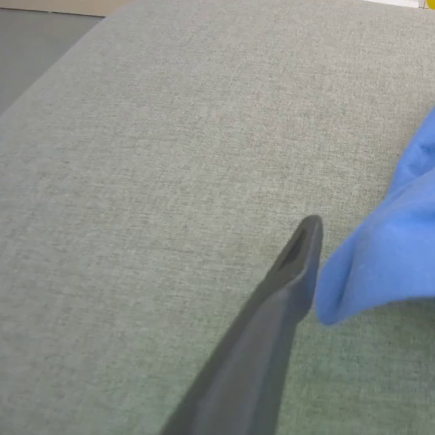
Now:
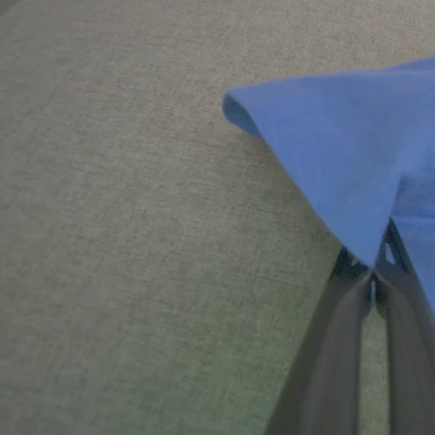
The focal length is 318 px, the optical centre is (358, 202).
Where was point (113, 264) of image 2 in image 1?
[94, 395]
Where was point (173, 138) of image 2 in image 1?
[149, 247]
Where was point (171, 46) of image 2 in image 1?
[145, 146]
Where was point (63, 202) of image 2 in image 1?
[44, 330]
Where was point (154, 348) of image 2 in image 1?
out of view
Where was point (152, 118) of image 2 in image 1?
[128, 228]
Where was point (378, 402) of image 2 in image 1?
out of view
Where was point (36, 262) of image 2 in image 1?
[22, 398]
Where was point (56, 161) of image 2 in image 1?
[37, 285]
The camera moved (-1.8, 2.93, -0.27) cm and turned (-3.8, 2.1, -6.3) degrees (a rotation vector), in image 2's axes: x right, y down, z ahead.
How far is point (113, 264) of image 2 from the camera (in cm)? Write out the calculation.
Same point in image 1: (94, 395)
Lens distortion: too large to triangulate
Estimated depth ≈ 11.4 cm
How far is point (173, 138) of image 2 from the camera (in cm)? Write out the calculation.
Same point in image 1: (149, 247)
Lens distortion: small
With the camera's turn undone = (149, 247) rotated by (3.8, -2.1, 6.3) degrees = (130, 202)
Disparity in y = 202 − 138 = 64 px
Pixels from centre = 202 − 202 = 0 px
Depth = (focal length × move down − pixels from centre × move ahead) ÷ disparity = (318 × 2.93 − 0 × (-0.27)) ÷ 64 = (931.74 − 0) ÷ 64 = 931.74 ÷ 64 = 14.6 cm
